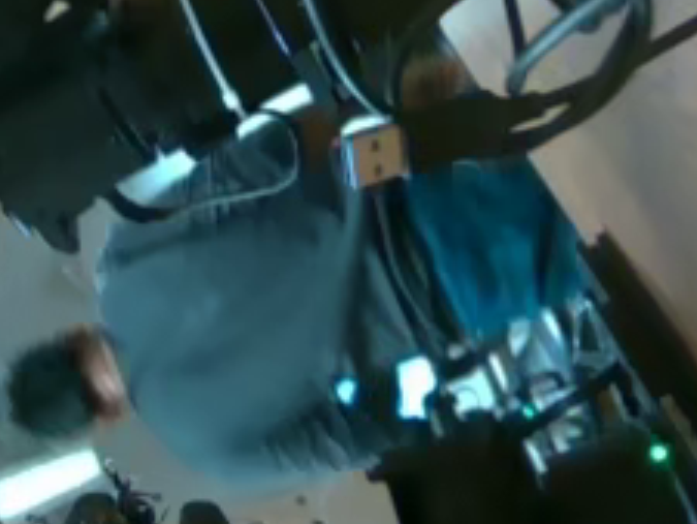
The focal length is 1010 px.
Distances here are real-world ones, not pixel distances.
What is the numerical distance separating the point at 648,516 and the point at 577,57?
0.214 m

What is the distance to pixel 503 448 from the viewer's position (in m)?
0.520

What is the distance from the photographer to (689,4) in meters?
0.301

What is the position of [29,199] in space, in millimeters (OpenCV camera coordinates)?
(-102, -19, 309)

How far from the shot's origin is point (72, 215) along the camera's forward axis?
0.318 metres

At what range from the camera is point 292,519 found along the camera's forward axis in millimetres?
493

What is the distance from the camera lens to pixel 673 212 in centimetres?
40.4

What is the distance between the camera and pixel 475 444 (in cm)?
51.9

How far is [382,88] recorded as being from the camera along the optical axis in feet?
1.009

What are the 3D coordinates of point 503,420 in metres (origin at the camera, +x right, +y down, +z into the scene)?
(0.075, 0.079, 0.538)

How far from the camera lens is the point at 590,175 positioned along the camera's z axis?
20.24 inches

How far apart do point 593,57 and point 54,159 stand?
0.737 feet

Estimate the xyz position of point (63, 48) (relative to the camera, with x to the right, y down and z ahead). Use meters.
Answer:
(-0.087, -0.065, 0.294)

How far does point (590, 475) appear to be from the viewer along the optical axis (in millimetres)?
506
